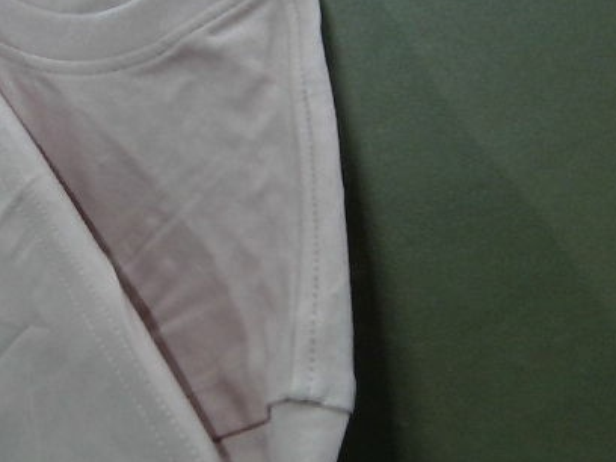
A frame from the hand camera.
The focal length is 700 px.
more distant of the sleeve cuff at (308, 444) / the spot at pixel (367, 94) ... the spot at pixel (367, 94)
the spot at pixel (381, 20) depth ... 210 mm
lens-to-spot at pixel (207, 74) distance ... 220 mm
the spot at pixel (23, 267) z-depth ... 227 mm
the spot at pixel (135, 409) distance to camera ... 210 mm
